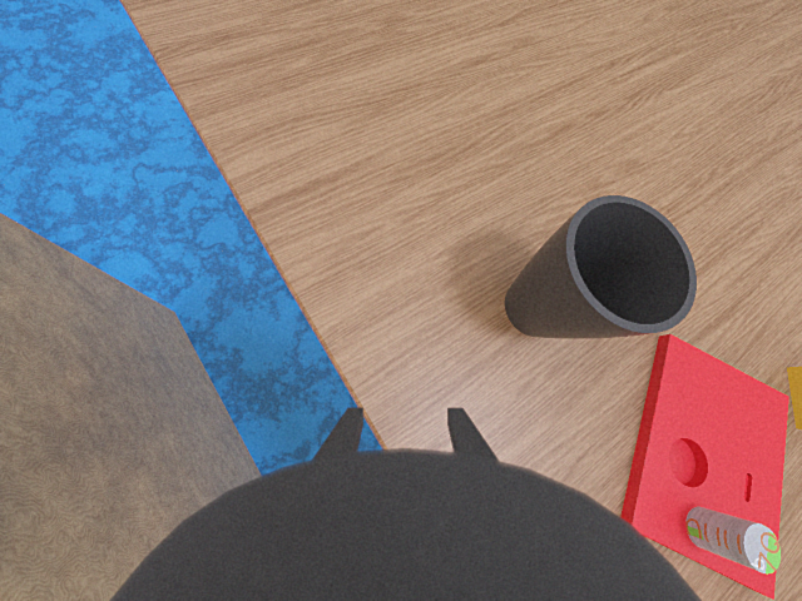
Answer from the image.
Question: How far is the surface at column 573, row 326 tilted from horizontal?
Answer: 83°

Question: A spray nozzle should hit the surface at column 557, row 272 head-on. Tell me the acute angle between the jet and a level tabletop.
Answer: 4°

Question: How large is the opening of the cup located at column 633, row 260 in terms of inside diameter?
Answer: 77 millimeters

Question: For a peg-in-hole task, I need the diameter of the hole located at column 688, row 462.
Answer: 37 millimeters

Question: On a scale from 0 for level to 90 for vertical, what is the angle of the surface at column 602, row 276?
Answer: 81°

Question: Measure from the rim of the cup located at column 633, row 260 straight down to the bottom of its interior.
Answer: 101 millimeters

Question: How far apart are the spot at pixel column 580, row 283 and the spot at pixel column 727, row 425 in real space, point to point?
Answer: 238 millimeters

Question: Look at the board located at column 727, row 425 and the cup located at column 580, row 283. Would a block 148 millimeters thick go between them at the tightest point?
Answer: no

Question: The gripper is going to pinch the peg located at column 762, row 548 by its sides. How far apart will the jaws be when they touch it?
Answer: 29 millimeters

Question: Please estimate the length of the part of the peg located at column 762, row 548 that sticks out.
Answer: 41 millimeters

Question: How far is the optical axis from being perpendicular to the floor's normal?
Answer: 71°

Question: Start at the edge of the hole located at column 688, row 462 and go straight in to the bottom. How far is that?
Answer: 11 millimeters

